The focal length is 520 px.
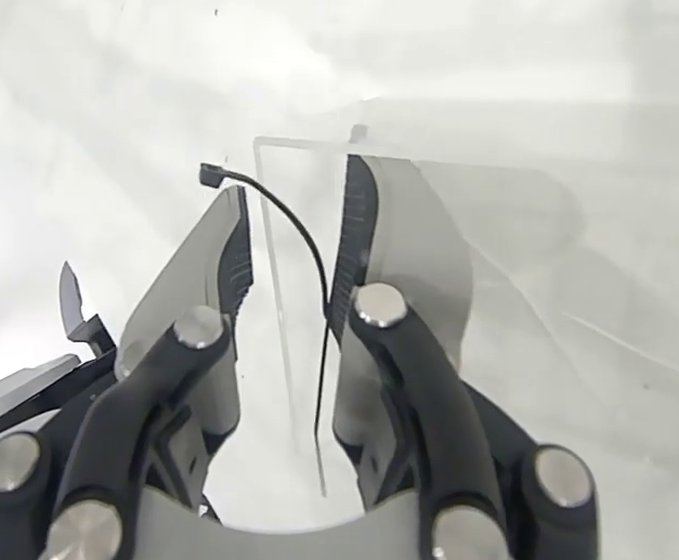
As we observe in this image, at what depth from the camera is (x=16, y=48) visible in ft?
0.706

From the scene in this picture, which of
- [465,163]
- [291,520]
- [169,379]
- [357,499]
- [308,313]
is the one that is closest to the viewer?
[169,379]

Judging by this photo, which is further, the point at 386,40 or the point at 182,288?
the point at 386,40

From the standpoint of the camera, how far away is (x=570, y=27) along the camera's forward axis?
108mm

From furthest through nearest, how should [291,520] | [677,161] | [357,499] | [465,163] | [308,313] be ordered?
[291,520] > [357,499] > [308,313] > [465,163] > [677,161]

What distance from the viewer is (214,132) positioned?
17.3cm

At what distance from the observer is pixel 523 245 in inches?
5.35

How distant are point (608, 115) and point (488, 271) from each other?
0.158 ft

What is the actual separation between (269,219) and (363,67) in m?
0.064

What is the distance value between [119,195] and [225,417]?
0.164m

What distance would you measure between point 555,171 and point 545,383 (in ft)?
0.193

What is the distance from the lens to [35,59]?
0.211m

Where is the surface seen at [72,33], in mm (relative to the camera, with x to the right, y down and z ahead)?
(-112, -104, 190)

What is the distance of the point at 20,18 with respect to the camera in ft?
0.672

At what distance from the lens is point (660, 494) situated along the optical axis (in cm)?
14.9

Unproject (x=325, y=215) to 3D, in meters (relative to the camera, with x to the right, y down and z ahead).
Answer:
(-0.003, -0.021, 0.164)

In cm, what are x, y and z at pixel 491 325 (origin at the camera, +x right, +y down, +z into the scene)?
(4.2, 1.1, 15.1)

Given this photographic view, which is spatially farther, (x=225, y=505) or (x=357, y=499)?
(x=225, y=505)

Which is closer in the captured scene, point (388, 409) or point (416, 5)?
point (388, 409)

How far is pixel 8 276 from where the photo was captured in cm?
180.8

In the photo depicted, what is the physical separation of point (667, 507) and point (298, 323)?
0.379 feet

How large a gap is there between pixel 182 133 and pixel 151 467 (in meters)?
0.138

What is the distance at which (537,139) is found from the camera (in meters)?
0.122
